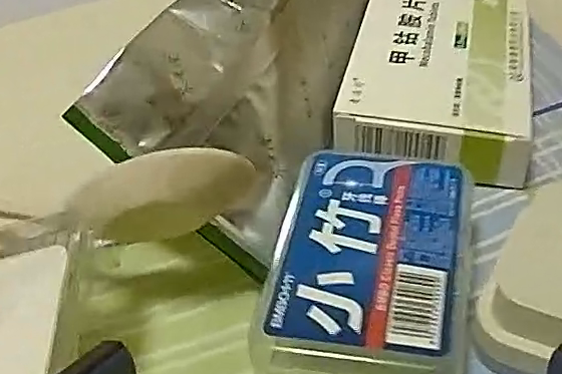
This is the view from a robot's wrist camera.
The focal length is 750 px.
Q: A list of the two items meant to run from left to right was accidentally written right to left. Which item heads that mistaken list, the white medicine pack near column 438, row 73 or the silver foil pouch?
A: the white medicine pack
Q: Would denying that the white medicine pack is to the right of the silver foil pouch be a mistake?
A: yes
